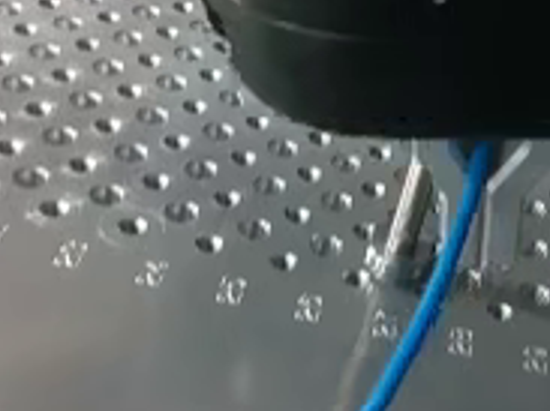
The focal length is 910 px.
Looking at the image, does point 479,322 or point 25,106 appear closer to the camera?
point 479,322

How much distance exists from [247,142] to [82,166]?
49 mm

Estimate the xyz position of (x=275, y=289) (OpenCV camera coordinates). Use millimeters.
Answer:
(0, 21, 235)

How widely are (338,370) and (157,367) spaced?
0.04m

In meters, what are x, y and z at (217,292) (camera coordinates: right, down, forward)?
(-0.014, 0.022, 0.232)

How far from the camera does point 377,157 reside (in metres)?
0.29

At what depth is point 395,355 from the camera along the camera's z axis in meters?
0.21

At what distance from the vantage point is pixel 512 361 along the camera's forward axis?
226mm

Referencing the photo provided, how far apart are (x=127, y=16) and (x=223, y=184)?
9.4 centimetres

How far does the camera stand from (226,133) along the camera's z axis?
0.939ft

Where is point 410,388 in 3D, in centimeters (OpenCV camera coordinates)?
(3.2, 4.4, 21.5)

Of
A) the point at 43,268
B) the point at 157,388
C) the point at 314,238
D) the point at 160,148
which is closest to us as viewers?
the point at 157,388

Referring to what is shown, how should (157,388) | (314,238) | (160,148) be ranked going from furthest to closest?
(160,148) > (314,238) > (157,388)

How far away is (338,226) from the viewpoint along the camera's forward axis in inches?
10.12

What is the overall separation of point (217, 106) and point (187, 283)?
0.08 meters

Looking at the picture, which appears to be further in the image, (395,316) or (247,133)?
(247,133)

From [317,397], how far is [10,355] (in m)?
0.07

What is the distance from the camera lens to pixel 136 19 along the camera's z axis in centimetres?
32.7

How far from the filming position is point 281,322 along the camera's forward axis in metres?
0.23

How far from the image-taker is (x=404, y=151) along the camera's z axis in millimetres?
290

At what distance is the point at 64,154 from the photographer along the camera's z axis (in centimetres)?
26.5
